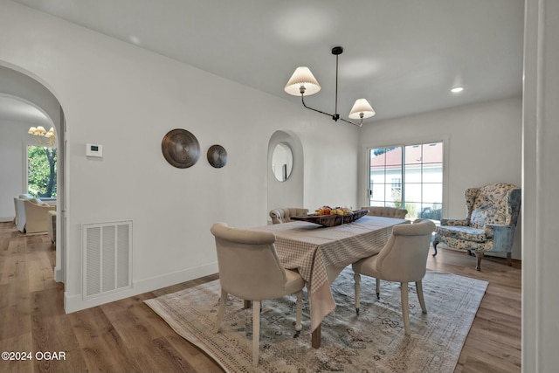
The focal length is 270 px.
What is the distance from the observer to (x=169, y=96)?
3084 mm

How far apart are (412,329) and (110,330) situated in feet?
7.85

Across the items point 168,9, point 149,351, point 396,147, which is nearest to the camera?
point 149,351

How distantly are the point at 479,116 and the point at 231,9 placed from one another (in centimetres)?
445

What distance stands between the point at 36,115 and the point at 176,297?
22.7 feet

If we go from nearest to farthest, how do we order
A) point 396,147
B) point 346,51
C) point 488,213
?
point 346,51 → point 488,213 → point 396,147

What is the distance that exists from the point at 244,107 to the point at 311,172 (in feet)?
5.76

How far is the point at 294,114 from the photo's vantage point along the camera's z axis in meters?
4.61

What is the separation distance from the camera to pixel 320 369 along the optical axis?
1.68 meters

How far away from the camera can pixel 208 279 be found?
3.26 metres

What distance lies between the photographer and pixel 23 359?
177 cm

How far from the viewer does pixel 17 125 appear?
7371 millimetres

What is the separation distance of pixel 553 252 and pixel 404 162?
5.75 m

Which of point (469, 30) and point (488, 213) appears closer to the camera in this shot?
point (469, 30)

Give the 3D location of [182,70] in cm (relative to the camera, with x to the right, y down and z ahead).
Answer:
(-115, -137, 318)

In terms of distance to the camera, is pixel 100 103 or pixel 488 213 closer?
pixel 100 103

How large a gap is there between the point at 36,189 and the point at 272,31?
369 inches

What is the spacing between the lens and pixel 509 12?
7.20 feet

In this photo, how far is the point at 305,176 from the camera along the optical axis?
15.7 feet

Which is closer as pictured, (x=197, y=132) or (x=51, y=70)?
(x=51, y=70)

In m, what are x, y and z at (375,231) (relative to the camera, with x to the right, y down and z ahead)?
(0.88, 0.42, 2.48)

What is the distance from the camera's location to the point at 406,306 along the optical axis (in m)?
2.08

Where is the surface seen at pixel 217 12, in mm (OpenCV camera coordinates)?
(-528, -1471, 2277)
